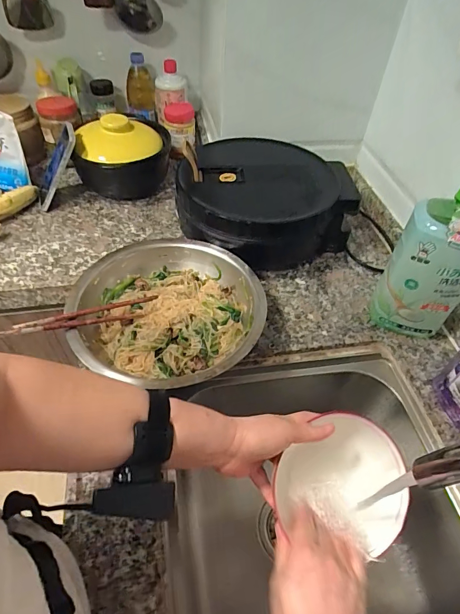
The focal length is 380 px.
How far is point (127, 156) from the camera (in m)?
0.737
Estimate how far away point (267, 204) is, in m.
0.667
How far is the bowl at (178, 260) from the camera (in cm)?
57.8
